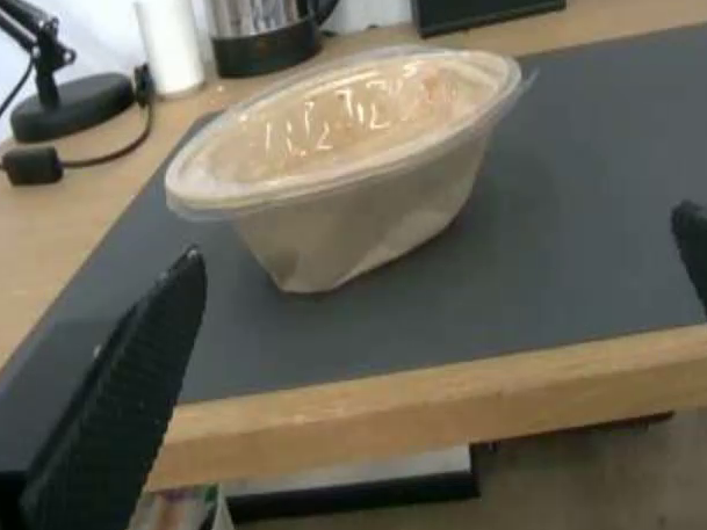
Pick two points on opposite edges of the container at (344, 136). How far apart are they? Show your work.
Real span ~ 12.7 cm
Opposite edges: (313, 71), (401, 254)
Apparent span = sqrt((401 - 313)**2 + (254 - 71)**2) = 203 px
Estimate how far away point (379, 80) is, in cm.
38.5
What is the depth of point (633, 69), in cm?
51.8
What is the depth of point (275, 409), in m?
0.253
